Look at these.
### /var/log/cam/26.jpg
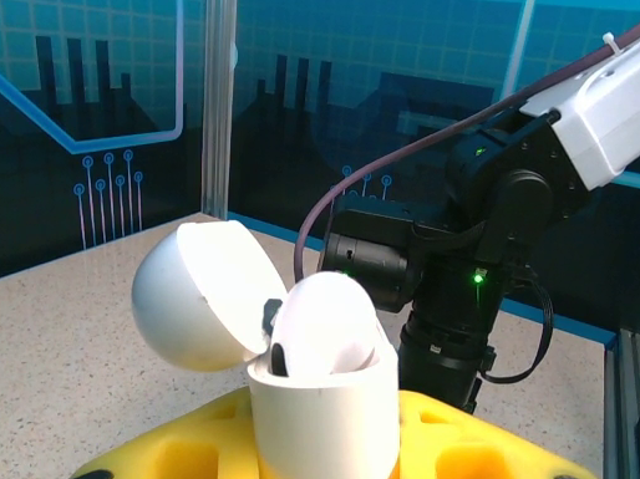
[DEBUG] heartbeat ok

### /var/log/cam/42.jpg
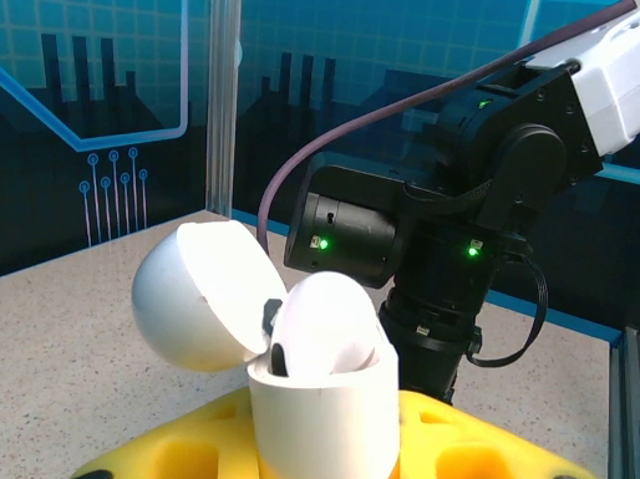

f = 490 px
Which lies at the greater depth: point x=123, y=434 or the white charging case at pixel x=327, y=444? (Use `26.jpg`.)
point x=123, y=434
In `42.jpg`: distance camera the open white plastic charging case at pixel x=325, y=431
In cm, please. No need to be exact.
6 cm
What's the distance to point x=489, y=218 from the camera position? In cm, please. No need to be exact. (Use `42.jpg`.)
24 cm
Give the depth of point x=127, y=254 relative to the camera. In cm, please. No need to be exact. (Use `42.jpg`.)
72 cm
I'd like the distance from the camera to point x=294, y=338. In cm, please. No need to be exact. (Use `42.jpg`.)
7 cm
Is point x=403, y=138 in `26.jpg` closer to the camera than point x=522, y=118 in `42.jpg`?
no
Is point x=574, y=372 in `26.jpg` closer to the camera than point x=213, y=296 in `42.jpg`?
no
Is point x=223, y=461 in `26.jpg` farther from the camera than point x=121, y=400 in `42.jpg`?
no
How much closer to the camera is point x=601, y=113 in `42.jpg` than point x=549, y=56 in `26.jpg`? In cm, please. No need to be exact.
39 cm
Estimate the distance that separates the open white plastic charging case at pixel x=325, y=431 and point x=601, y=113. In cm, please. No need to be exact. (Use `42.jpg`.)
24 cm
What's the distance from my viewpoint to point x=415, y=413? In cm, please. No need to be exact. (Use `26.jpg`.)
8 cm
